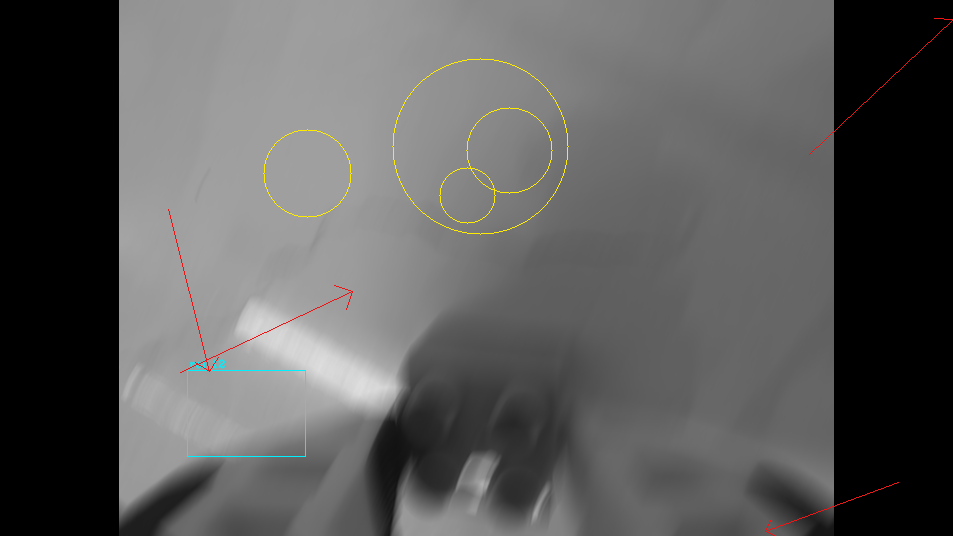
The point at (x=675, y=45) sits 7.9 cm from the camera.
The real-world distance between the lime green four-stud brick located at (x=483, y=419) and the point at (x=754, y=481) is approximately 4.5 cm.
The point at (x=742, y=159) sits 8.1 cm from the camera.
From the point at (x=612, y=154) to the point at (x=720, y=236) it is 2.6 cm.
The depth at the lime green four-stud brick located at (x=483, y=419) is 8.6 cm.
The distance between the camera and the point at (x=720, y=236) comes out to 8.5 cm.
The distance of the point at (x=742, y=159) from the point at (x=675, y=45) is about 2.4 cm.
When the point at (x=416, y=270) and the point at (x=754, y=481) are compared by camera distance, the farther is the point at (x=416, y=270).
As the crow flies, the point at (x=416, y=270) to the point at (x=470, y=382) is 3.0 cm.
